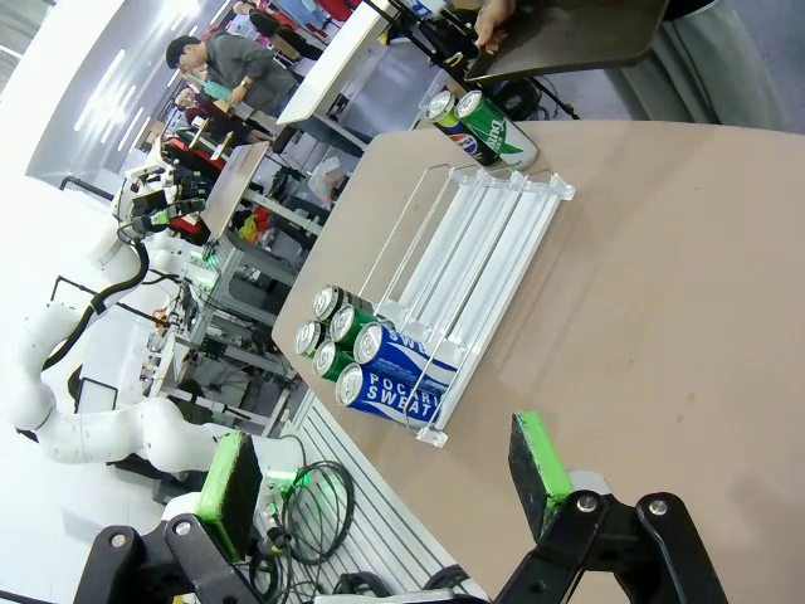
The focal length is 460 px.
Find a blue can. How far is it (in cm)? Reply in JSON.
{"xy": [365, 390], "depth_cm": 51.1}
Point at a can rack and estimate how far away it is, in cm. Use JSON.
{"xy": [468, 269], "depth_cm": 65.2}
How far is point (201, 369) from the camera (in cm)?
316.7
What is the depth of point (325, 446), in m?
1.032
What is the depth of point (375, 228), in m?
0.926
